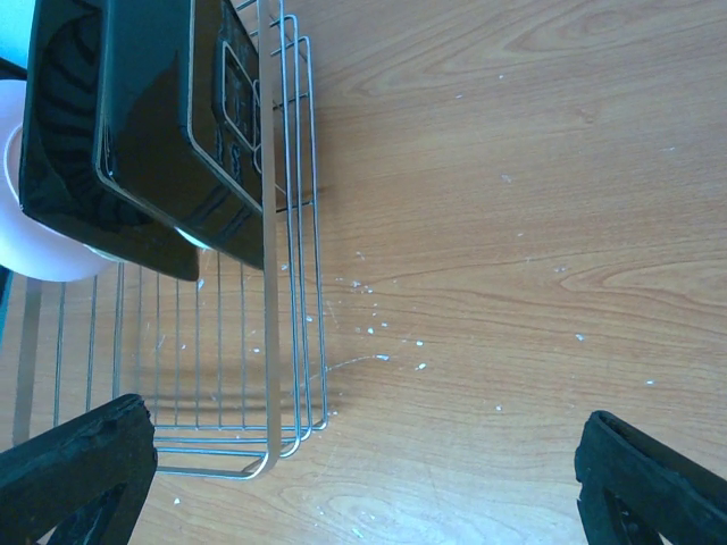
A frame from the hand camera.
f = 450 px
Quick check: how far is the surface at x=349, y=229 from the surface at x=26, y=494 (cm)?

~34.9 centimetres

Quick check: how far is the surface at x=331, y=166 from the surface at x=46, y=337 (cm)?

~49.7 centimetres

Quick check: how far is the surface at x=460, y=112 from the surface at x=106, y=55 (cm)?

~26.0 centimetres

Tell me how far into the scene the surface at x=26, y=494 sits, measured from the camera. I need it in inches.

~2.4 inches

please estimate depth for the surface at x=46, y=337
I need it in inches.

~24.3 inches

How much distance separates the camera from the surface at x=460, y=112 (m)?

~0.368 metres

